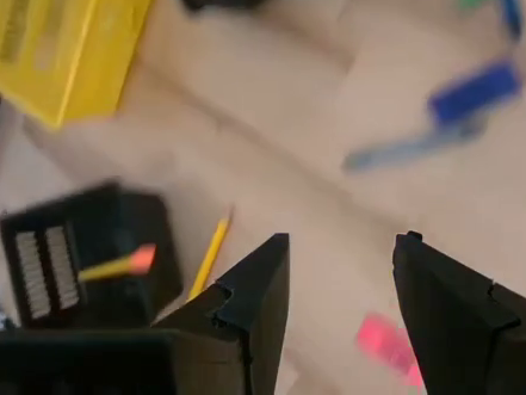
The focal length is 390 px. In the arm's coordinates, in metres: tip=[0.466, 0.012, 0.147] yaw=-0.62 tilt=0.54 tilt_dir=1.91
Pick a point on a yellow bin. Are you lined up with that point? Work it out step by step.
Yellow bin: at (67, 8)
Where the gripper would land: (431, 199)
Offset right in the image: about -0.315 m
Offset up in the image: about 0.160 m
Image right, in the arm's axes = (cos(yaw), sin(yaw)) = (cos(-0.62), sin(-0.62)) = (0.814, -0.581)
Image up, in the arm's axes = (-sin(yaw), cos(yaw)) = (0.581, 0.814)
Move = offset right * image right + offset up * image up = -0.315 * (0.814, -0.581) + 0.160 * (0.581, 0.814) = (-0.163, 0.313) m
Goal = tip + move = (0.466, 0.012) + (-0.163, 0.313) = (0.303, 0.325) m
Length of the move = sqrt((-0.163)^2 + 0.313^2) = 0.353 m
Lined up (within 0.02 m)? 0.353 >= 0.02, so no
